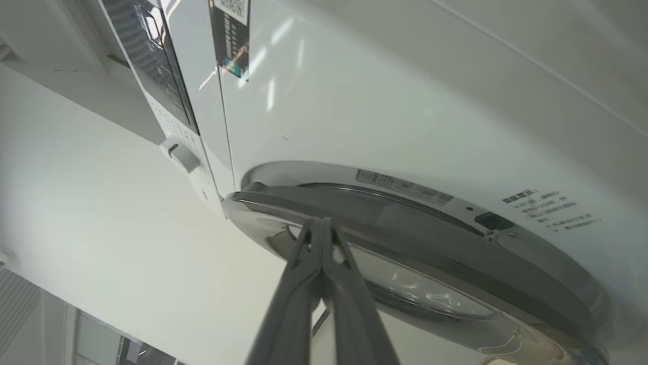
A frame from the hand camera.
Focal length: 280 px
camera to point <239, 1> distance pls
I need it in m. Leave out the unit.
0.139

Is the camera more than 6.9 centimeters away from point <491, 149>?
yes

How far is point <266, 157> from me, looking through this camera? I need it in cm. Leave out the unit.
26.3

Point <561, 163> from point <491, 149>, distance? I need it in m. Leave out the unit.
0.031

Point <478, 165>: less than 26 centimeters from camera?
yes

